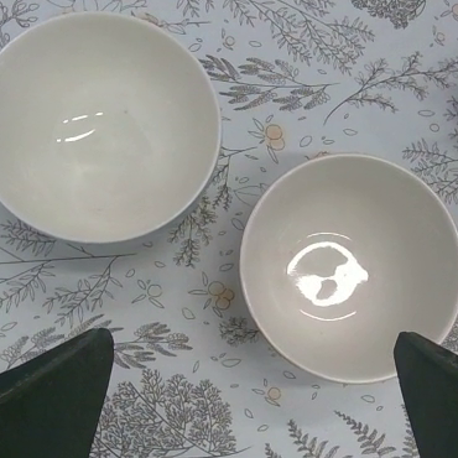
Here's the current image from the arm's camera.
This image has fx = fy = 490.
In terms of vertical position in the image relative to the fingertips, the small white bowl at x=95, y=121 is further up.
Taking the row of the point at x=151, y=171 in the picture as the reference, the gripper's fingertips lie below it.
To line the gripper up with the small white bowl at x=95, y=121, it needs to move 3.7 in to the left.
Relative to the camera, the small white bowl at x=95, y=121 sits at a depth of 11.0 in.
